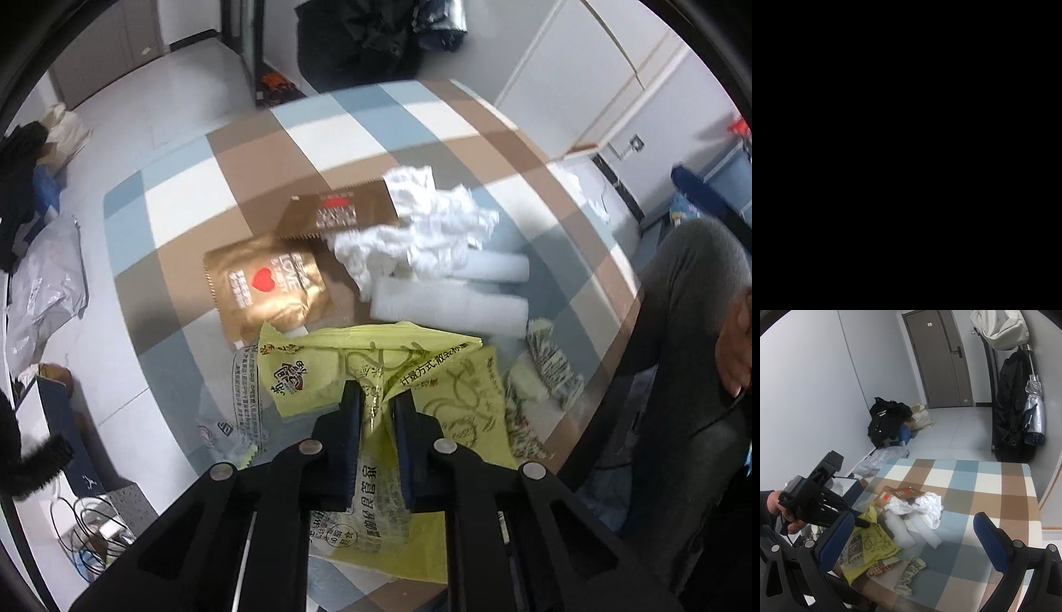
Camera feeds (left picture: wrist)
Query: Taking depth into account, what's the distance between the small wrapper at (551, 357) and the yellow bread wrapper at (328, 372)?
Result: I get 14.6 centimetres.
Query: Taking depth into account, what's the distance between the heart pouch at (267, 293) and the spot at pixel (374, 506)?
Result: I get 11.2 centimetres.
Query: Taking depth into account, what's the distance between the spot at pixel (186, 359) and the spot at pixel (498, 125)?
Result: I get 34.6 centimetres.
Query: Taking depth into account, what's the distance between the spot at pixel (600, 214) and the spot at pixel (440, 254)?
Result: I get 129.0 centimetres.
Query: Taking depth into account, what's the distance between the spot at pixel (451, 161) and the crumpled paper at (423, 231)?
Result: I get 10.4 centimetres.
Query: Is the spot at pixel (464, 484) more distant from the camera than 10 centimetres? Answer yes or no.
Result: No.
